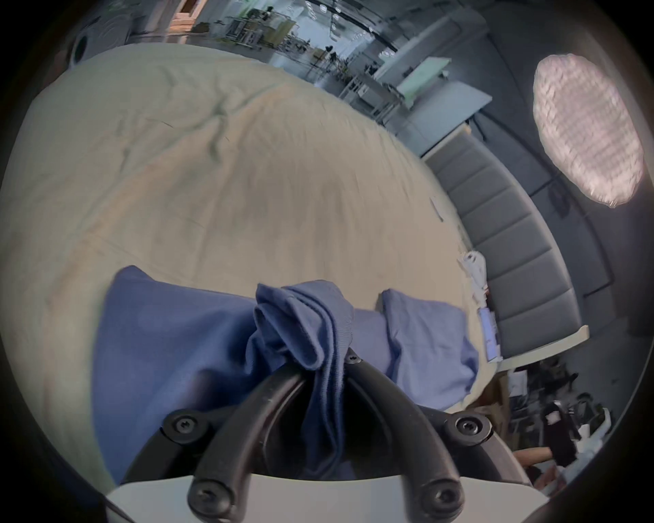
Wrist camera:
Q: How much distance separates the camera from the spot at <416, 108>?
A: 251.5cm
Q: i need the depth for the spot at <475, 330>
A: 37.3cm
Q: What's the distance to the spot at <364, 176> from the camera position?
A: 33.8cm
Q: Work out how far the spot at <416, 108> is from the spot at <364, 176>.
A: 372.6cm
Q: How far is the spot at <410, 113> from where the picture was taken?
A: 265.7cm
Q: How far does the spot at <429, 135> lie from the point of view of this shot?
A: 217.6cm
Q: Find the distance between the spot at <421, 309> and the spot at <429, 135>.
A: 304.1cm
